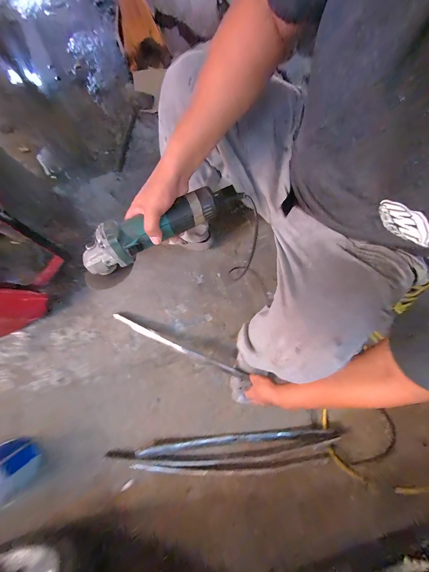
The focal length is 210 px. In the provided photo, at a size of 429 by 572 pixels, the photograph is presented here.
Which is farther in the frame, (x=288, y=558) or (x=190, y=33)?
(x=190, y=33)

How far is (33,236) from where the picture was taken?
80.7 cm

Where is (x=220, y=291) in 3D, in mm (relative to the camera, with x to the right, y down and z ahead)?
(23, 23, 846)

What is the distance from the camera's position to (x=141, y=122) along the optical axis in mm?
987

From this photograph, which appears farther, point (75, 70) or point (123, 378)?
point (75, 70)

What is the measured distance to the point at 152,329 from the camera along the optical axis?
2.639 feet

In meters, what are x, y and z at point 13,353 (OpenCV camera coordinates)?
(-0.768, 0.259, 0.796)

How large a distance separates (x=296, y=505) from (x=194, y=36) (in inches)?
81.75

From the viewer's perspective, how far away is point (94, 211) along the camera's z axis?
0.92 metres

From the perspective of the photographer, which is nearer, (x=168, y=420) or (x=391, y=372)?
(x=391, y=372)

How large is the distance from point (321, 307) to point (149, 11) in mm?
1411

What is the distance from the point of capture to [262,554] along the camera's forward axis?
0.58 m

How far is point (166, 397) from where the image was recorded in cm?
76.6

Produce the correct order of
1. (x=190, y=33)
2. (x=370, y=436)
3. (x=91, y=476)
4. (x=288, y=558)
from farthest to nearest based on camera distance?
(x=190, y=33) → (x=370, y=436) → (x=91, y=476) → (x=288, y=558)

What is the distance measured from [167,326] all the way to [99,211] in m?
0.61

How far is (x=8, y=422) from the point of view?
0.75 metres

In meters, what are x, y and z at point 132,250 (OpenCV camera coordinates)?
(-0.142, -0.062, 0.361)

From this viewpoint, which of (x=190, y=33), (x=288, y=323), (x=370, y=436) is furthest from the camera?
(x=190, y=33)

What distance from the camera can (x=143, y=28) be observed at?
913 mm

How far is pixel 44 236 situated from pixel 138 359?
0.61m

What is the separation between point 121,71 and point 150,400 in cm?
158.9

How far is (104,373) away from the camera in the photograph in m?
0.79

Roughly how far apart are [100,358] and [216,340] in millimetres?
446
